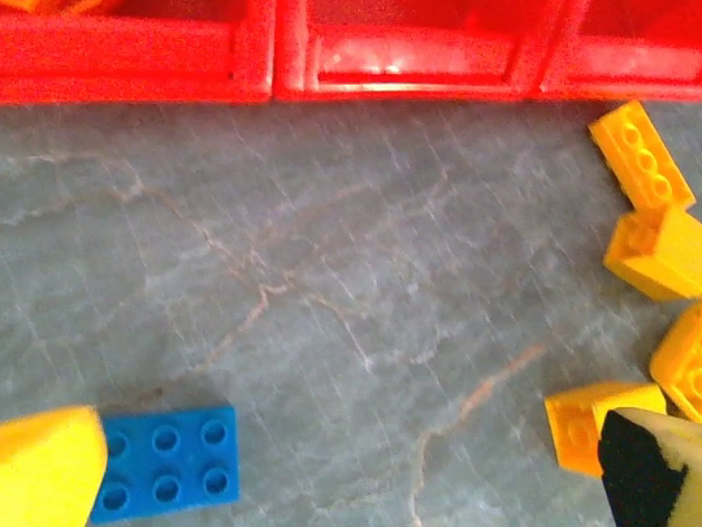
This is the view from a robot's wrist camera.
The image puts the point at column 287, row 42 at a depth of 18.2 centimetres.
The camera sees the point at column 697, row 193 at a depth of 30.1 centimetres.
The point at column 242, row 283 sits 21.0 centimetres from the camera.
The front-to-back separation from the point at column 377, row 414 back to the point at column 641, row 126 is 6.0 centimetres.
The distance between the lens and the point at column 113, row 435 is 16.8 centimetres.
